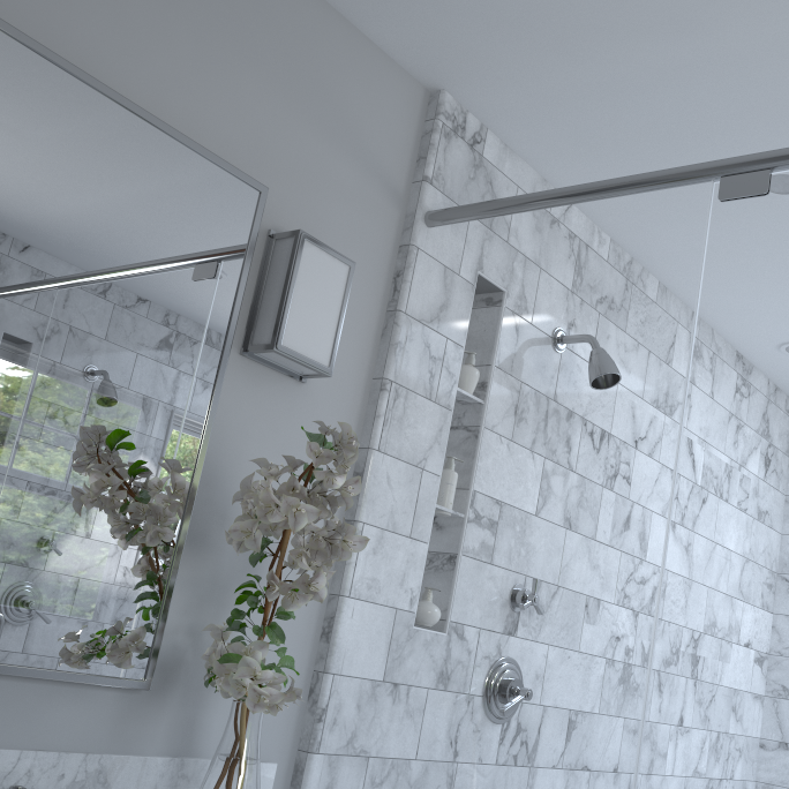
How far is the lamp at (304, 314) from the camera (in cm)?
206.1
